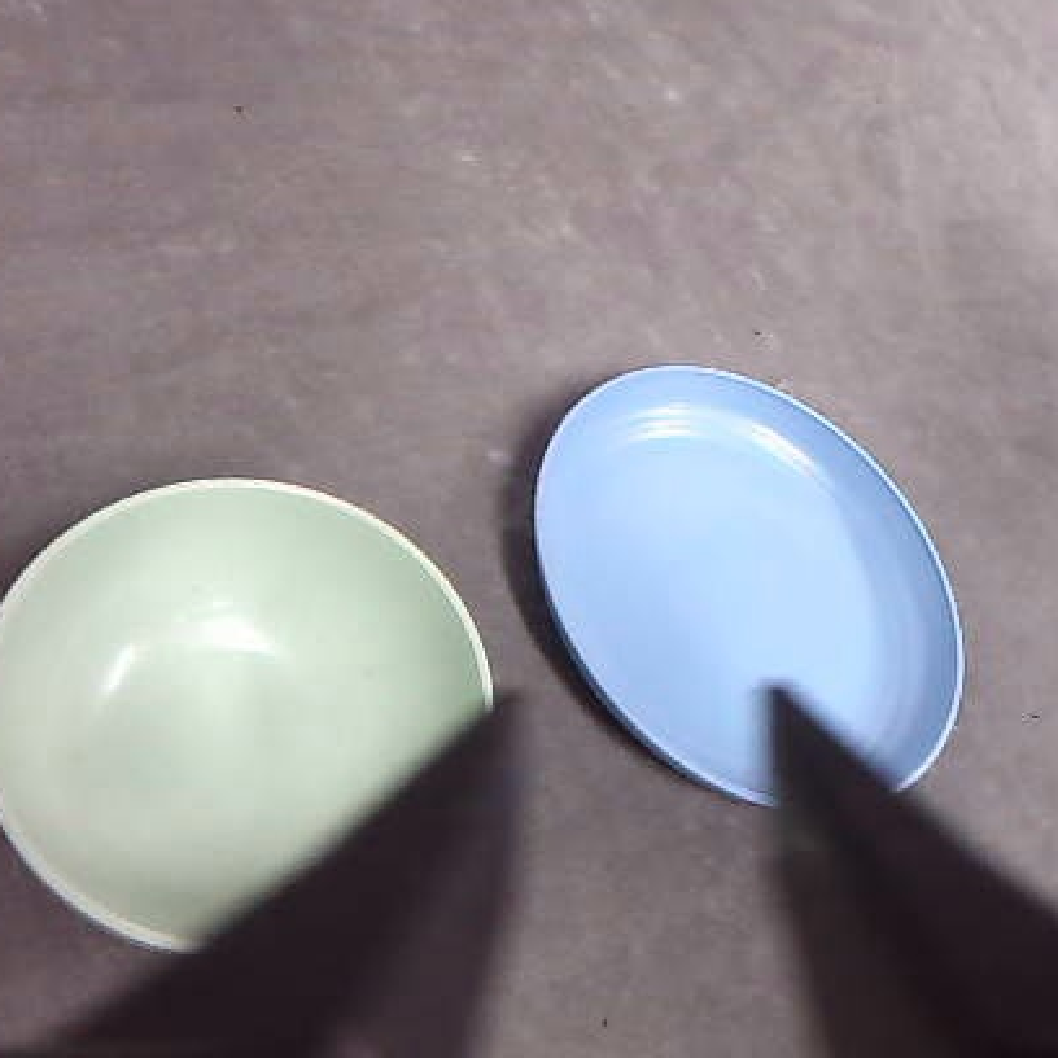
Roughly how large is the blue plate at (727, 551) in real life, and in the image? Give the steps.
Physical size ≈ 19.8 cm
Edge pixels: (569, 412), (925, 768)
Size in pixels = √((925 − 569)² + (768 − 412)²) = 503 px
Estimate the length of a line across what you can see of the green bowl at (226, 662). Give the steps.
Physical size ≈ 13.7 cm
Edge pixels: (14, 843), (388, 526)
Size in pixels = √((388 − 14)² + (843 − 526)²) = 490 px
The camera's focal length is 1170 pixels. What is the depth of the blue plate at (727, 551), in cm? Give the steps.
Depth = focal length × physical size / size in pixels = 1170 × 19.8 / 503 = 46.1 cm
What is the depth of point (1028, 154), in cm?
87.2
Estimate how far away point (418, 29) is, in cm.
61.5
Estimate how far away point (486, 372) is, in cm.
50.2
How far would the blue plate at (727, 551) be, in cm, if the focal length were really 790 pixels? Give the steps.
Depth = focal length × physical size / size in pixels = 790 × 19.8 / 503 = 31.1 cm
